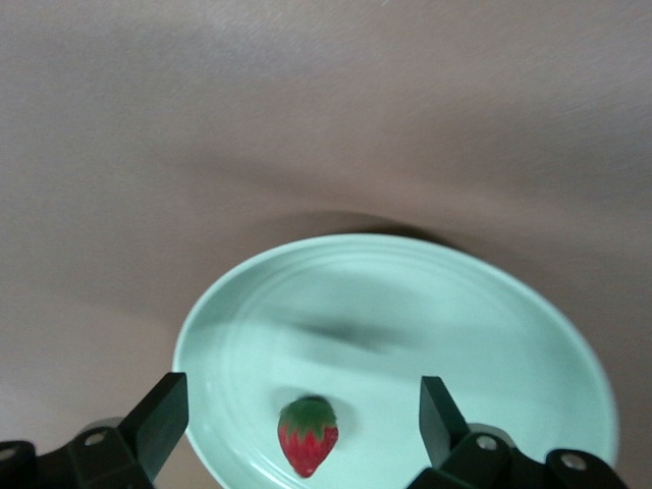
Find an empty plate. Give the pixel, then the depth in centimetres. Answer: No empty plate in view, so I can't say.
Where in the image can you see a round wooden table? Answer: This photo doesn't show any round wooden table.
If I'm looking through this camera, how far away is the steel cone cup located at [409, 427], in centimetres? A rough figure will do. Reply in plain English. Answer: There isn't a steel cone cup in this view.
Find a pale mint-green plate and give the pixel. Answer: [428, 317]
